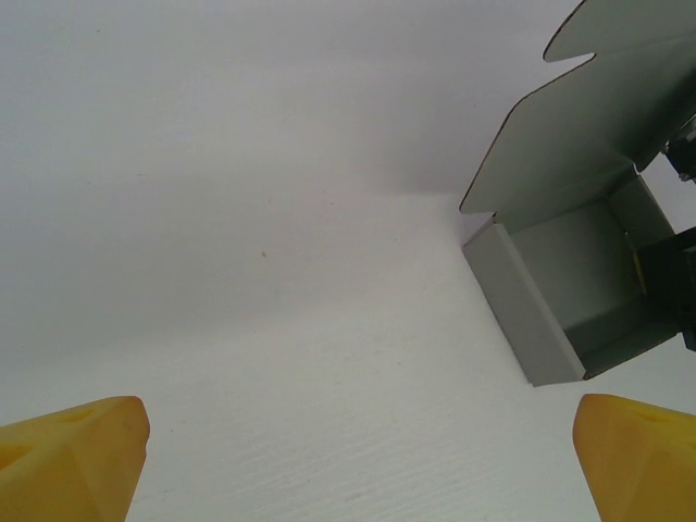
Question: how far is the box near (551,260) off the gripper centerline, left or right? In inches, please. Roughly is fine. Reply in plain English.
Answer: Lining my fingers up with the box near (551,260) takes a sideways move of 6 in right.

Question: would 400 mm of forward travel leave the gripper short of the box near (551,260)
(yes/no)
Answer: No

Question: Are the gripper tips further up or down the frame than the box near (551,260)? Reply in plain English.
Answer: In the frame, the gripper tips appear further down.

